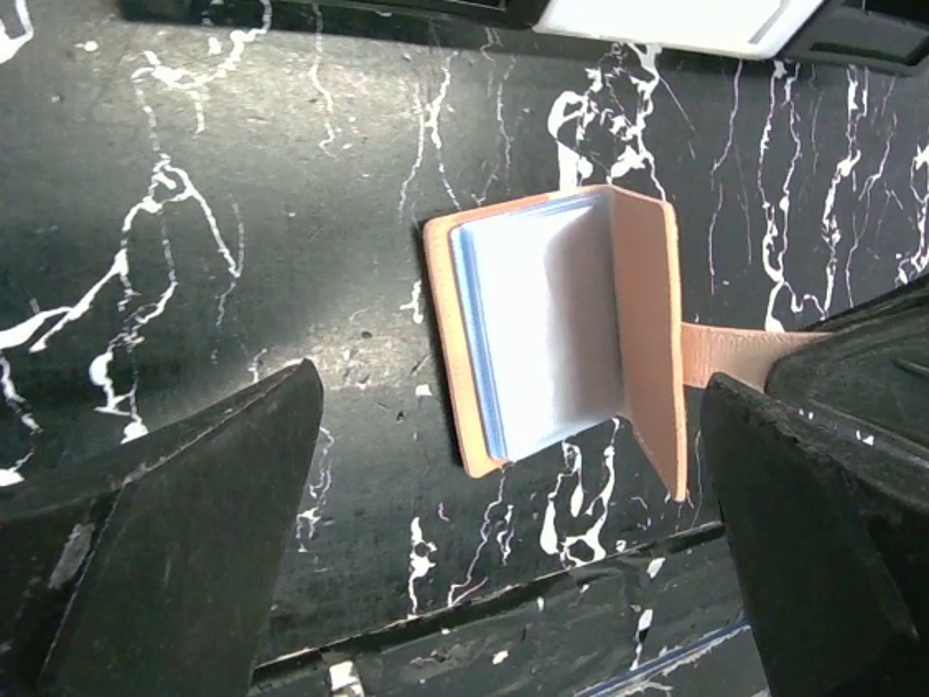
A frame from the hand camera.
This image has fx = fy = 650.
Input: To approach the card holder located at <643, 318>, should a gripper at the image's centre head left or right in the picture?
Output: right
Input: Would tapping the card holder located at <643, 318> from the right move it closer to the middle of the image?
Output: yes
